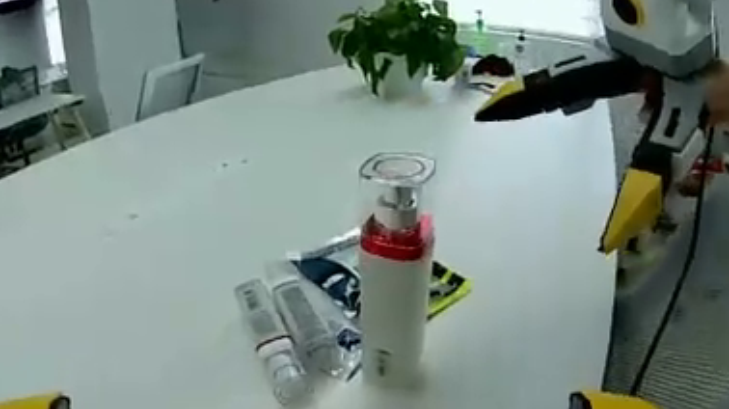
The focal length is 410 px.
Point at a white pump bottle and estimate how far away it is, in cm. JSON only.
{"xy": [394, 284], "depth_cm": 22.8}
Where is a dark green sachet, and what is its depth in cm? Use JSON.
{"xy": [444, 292], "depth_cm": 36.1}
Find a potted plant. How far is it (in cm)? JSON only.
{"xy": [400, 37], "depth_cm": 96.1}
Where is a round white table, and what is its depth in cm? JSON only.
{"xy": [81, 294], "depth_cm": 39.1}
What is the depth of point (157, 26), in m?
2.65
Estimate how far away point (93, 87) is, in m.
2.47
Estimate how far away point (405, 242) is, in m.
0.22
